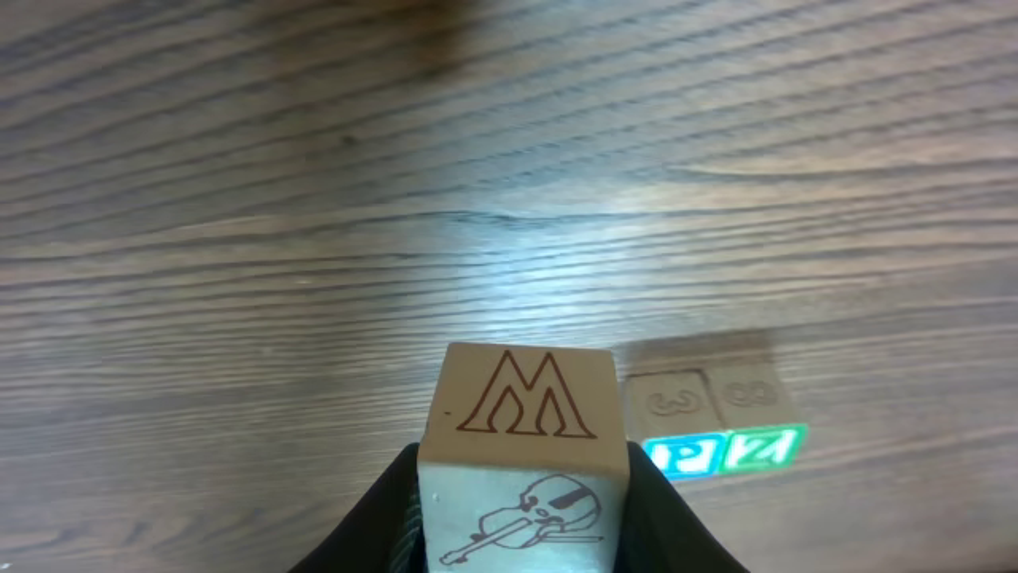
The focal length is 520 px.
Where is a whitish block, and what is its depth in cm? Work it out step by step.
Position in the image: (520, 459)
Edges: (419, 458), (627, 458)
Apparent size = 627 - 419 = 208 px
Physical size: about 3.1 cm
Distance = focal length * physical size / apparent size = 520 * 3.1 / 208 = 7.8 cm
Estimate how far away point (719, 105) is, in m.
0.14
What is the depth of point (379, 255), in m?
0.17
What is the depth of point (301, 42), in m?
0.12
